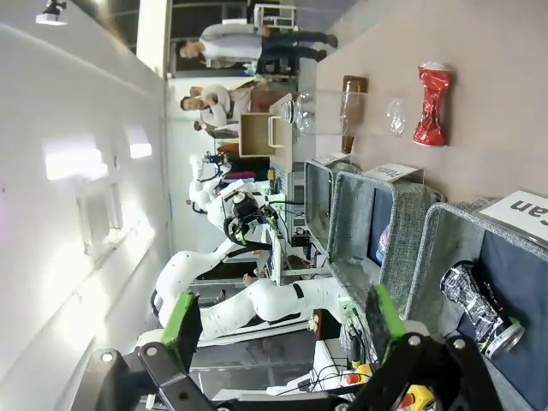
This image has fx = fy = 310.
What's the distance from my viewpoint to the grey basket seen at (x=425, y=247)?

around 0.360m

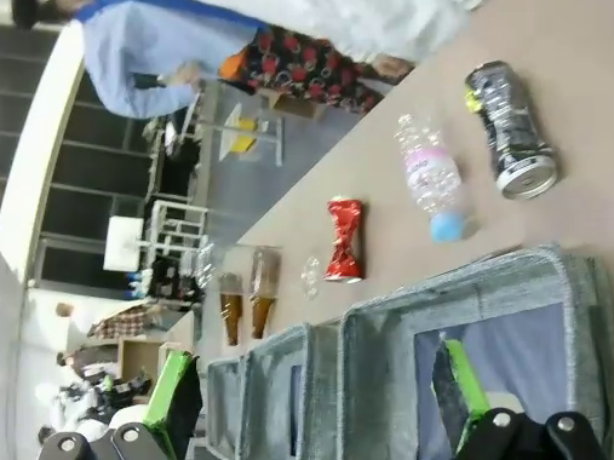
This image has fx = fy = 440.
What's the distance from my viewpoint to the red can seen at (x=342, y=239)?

around 0.610m

